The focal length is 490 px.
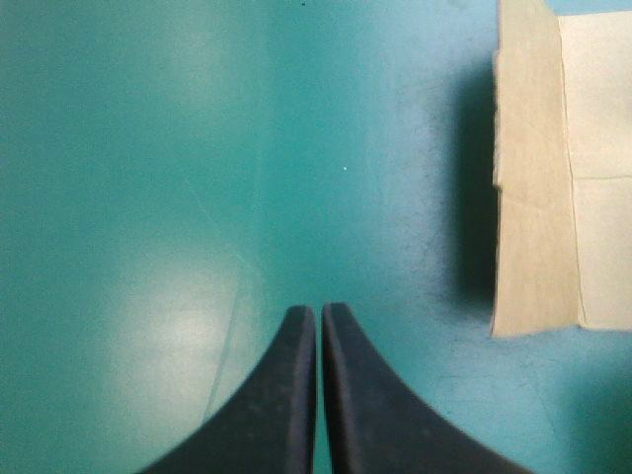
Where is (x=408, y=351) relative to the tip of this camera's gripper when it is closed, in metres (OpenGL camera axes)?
(0.052, -0.046, -0.154)

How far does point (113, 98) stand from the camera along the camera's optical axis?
0.325 m

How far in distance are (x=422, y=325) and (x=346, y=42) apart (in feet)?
0.578

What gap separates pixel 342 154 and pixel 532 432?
0.183m

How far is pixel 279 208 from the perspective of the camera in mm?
297

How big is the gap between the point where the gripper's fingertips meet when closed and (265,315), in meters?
0.175

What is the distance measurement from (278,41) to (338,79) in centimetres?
4.7

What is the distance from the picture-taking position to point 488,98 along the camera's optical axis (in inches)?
11.26

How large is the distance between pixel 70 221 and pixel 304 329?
0.267 metres

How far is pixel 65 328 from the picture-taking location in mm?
309

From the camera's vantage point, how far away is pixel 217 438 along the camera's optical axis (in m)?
0.066

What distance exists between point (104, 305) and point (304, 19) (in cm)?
22.0

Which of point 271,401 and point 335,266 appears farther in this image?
point 335,266

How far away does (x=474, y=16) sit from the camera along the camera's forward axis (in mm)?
293

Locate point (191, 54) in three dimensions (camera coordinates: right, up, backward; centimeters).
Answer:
(-7.9, 10.3, -32.0)

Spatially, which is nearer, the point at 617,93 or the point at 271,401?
the point at 271,401

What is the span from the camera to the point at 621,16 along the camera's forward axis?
27.9 cm

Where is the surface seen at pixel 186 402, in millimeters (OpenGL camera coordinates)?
(-74, -112, -290)

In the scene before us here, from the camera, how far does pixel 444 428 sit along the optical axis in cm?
6.8

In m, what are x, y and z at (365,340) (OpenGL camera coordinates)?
(0.011, -0.025, -0.097)

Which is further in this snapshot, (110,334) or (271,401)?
(110,334)

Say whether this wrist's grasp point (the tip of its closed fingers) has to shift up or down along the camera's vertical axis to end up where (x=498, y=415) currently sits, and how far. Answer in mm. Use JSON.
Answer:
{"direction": "down", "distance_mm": 77}

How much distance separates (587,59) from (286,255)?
0.672ft

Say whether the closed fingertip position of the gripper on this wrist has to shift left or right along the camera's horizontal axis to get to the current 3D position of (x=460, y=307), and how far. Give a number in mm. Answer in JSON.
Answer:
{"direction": "right", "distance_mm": 81}

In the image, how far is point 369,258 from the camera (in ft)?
0.934
